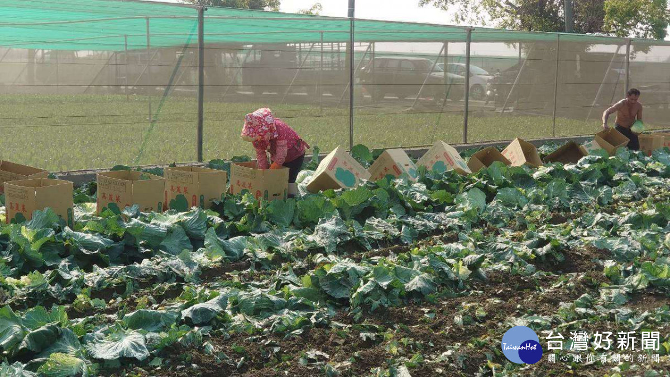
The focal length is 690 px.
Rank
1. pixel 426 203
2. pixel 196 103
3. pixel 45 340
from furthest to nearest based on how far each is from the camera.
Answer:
1. pixel 196 103
2. pixel 426 203
3. pixel 45 340

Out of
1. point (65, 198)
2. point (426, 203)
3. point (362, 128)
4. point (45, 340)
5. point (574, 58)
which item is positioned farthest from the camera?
point (574, 58)

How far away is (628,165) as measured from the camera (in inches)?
355

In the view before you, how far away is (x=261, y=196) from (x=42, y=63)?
3534 millimetres

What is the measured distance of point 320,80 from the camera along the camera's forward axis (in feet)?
34.5

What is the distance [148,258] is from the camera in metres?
4.89

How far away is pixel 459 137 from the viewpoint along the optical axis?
12430 millimetres

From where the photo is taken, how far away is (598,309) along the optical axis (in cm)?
420

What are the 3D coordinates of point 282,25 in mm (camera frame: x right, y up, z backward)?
(-756, 2329, -9828)

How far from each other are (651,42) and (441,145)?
11.1 meters

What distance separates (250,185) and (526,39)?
9.03 meters

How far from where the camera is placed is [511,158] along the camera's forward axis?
906cm

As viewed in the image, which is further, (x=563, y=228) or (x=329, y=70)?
(x=329, y=70)

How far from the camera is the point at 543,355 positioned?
11.8ft

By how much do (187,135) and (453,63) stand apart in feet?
17.6

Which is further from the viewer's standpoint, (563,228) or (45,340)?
(563,228)

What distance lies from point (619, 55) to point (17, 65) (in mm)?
13113

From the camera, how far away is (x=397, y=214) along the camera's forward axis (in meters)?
6.27

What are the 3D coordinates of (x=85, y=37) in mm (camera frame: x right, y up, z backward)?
(-3017, 1831, -8297)

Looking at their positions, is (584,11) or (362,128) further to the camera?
(584,11)

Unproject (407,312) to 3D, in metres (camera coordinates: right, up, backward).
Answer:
(0.43, -0.74, -4.07)

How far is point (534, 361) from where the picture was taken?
352 cm

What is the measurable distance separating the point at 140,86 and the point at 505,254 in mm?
5432
